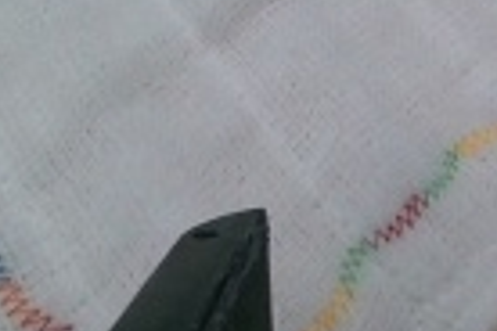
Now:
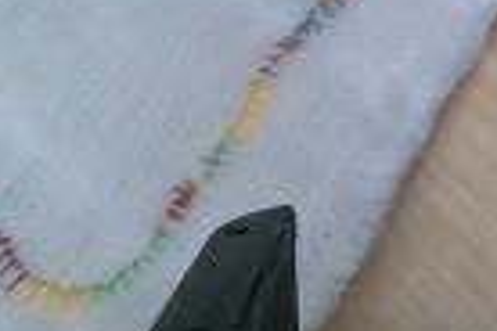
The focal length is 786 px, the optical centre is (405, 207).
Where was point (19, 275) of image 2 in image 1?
moved
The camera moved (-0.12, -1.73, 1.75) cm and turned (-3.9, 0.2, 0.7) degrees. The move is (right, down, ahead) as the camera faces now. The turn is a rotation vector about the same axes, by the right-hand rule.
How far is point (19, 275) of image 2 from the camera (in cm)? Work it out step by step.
Same point in image 1: it moved, so can't triangulate
Estimated depth ≈ 12.4 cm
